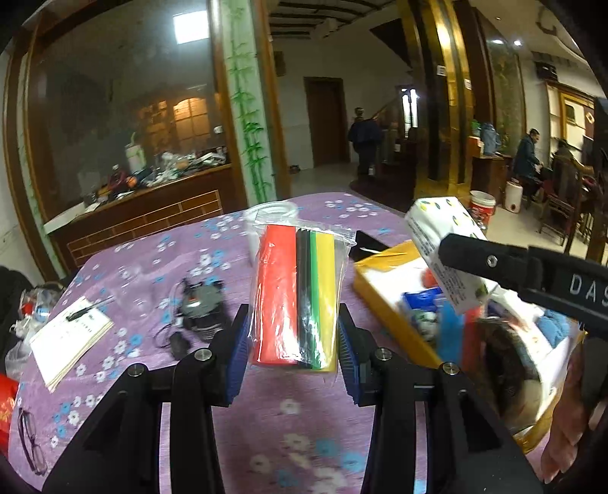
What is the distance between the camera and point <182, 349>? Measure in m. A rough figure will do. ~0.25 m.
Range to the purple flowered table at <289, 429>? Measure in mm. ~167 mm.
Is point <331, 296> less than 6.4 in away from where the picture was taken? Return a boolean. True
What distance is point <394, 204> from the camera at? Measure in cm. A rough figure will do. ~248 cm.
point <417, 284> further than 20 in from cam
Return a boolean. False
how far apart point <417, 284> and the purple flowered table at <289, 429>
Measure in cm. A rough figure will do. ~25 cm.
